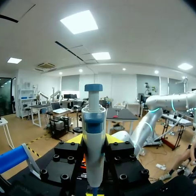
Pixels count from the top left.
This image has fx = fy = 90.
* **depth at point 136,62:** 3.305 meters
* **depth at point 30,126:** 2.439 meters
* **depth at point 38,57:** 2.399 meters
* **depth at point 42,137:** 1.914 meters
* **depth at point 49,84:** 5.205 meters
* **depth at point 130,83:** 4.991 meters
